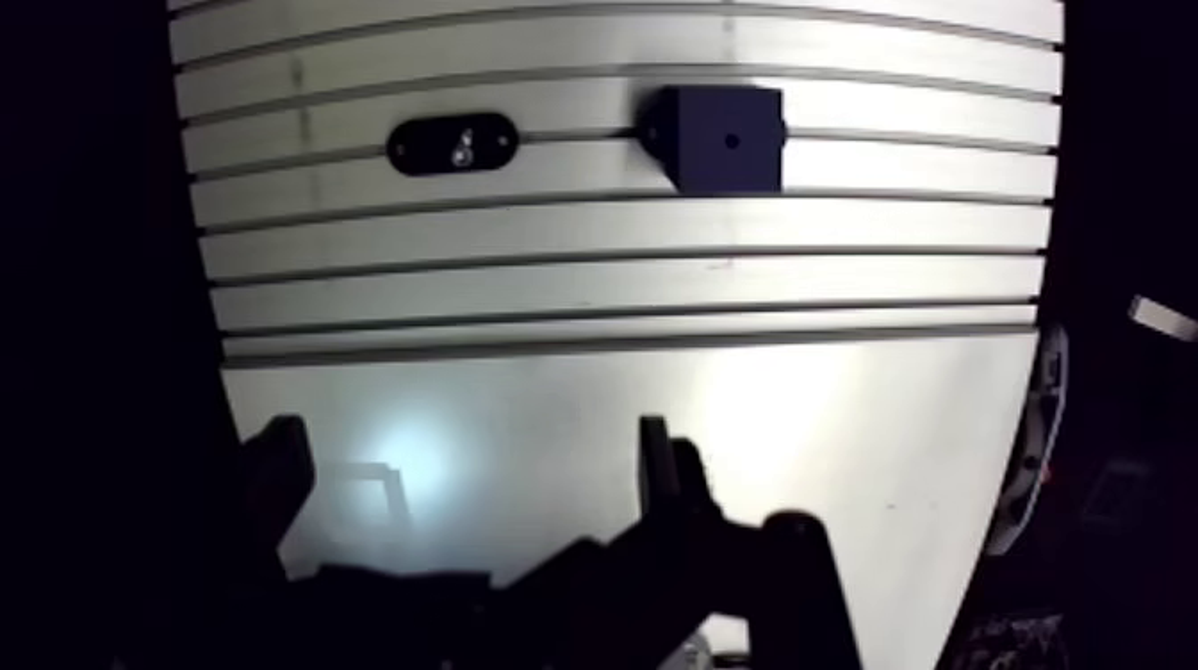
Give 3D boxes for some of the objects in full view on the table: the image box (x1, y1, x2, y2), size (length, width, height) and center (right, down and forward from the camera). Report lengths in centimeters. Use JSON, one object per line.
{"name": "black block", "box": [636, 86, 786, 196], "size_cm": [9.8, 7.6, 7.2], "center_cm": [8.0, -14.7, 48.9]}
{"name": "black oval plate", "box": [387, 112, 519, 176], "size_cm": [10.2, 4.5, 4.9], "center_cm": [-11.3, -14.4, 49.7]}

